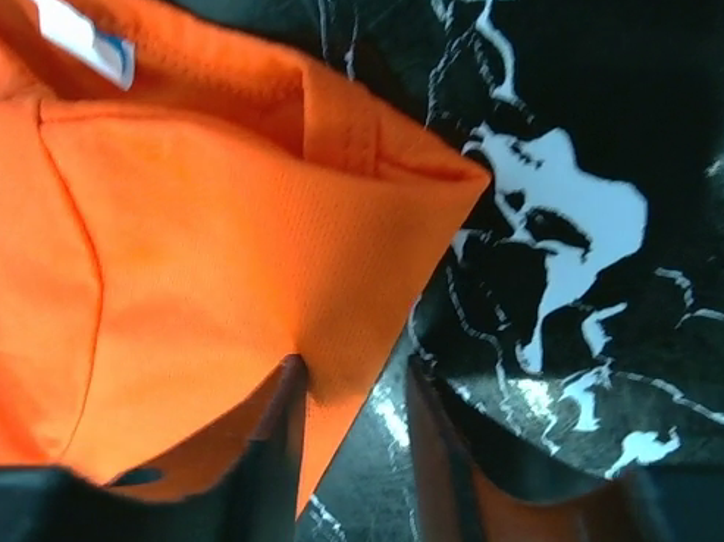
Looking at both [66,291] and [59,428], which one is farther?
[59,428]

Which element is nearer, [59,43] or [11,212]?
[59,43]

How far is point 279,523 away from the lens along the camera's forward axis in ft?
0.29

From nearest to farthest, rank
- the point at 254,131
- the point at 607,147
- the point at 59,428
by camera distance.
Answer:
the point at 607,147 < the point at 254,131 < the point at 59,428

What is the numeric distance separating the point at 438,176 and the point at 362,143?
0.056 ft

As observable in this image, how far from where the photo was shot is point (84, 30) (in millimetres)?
129

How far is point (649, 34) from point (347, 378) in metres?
0.10

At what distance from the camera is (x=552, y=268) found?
12.4cm

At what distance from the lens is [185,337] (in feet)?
0.54

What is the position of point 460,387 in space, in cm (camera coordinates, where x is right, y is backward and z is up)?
(2.5, -14.7, -3.0)

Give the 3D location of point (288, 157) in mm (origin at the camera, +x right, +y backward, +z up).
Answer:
(-15, -122, 24)

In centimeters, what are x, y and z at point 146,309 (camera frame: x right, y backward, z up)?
(-6.3, -16.7, -1.1)

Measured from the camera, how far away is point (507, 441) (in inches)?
3.53

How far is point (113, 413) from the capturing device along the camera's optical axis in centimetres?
19.1

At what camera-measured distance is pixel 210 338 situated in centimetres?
16.1

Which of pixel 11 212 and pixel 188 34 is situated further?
pixel 11 212

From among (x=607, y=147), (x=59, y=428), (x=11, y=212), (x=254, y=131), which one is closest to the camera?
(x=607, y=147)

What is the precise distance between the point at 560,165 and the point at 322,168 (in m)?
0.05

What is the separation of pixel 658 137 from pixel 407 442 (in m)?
0.10

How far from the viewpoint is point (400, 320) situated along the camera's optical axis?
13.7cm

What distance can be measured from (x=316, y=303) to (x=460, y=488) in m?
0.07

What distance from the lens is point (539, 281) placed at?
12.6cm

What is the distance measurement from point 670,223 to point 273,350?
0.10 m
